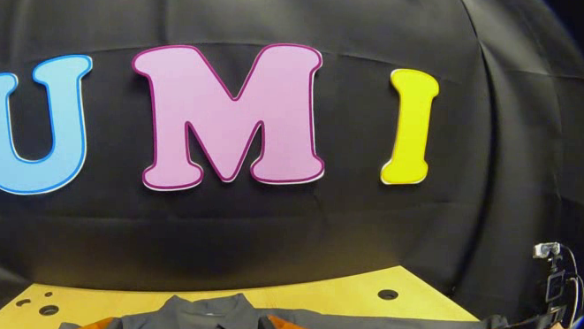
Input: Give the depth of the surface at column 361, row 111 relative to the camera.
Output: 59.8 cm.
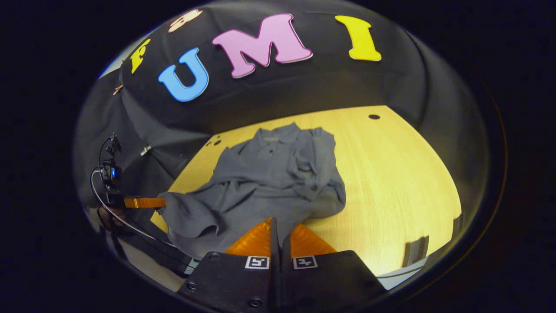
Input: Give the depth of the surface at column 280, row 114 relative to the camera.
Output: 69.0 cm.
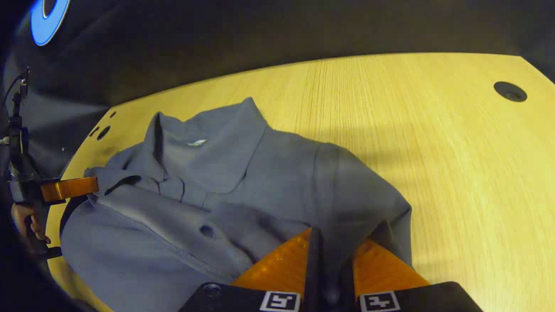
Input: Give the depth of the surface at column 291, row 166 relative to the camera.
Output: 21.9 cm.
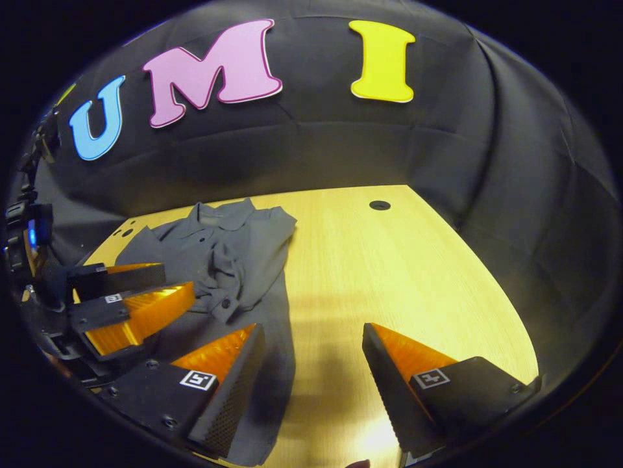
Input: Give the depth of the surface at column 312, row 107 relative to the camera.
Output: 40.9 cm.
